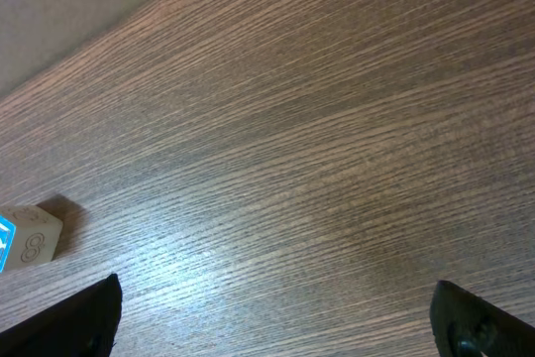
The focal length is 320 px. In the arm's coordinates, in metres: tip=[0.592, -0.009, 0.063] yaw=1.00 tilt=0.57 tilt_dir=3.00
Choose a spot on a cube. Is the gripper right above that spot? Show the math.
Cube: at (14, 243)
Where the gripper would land: (312, 258)
Offset right in the picture ≈ -0.162 m
Offset up in the picture ≈ 0.004 m
Picture right, in the arm's axes = (cos(yaw), sin(yaw)) = (cos(1.00), sin(1.00)) = (0.540, 0.841)
Picture up, in the arm's axes = (-sin(yaw), cos(yaw)) = (-0.841, 0.540)
Move = offset right × picture right + offset up × picture up = -0.162 × (0.540, 0.841) + 0.004 × (-0.841, 0.540) = (-0.091, -0.134) m
Goal = tip + move = (0.592, -0.009) + (-0.091, -0.134) = (0.501, -0.143) m
Distance to move = √((-0.091)² + (-0.134)²) = 0.162 m
Lined up (within 0.02 m)? 0.162 ≥ 0.02, so no
